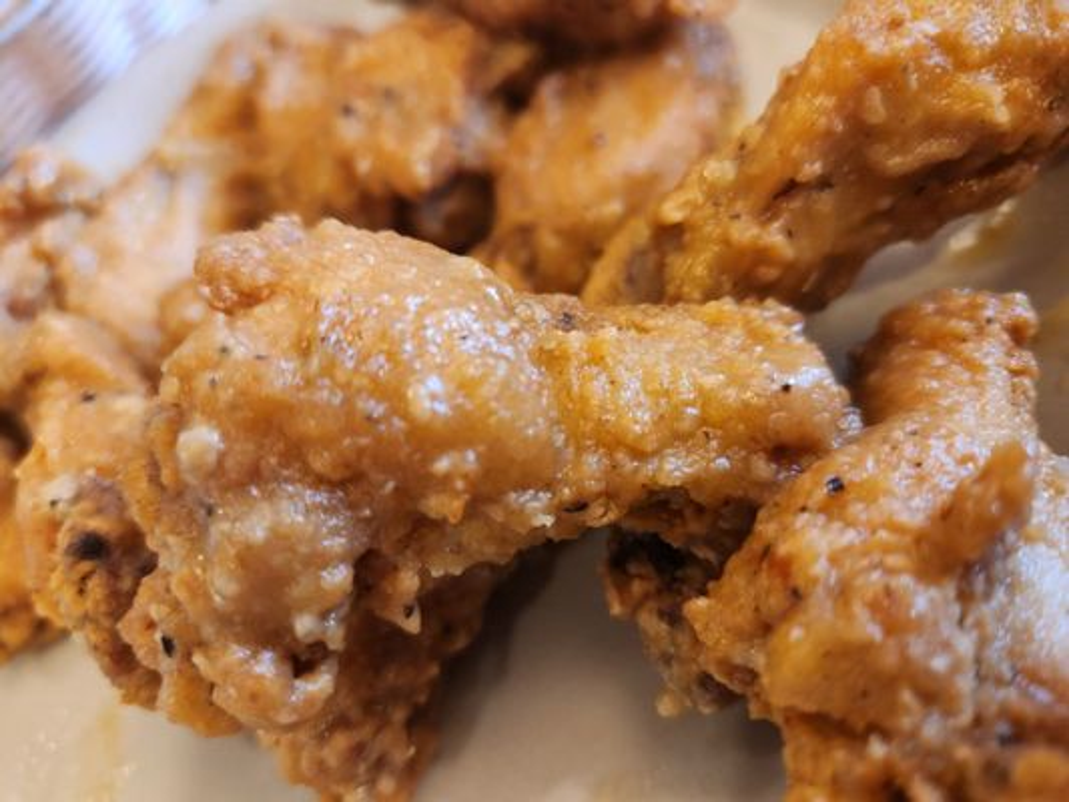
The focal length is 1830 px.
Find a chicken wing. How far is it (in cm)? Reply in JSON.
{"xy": [271, 161], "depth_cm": 29.2}
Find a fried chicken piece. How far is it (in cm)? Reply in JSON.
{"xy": [606, 151], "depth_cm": 26.7}
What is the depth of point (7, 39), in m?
0.299
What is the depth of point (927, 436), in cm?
21.5
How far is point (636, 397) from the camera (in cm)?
22.0
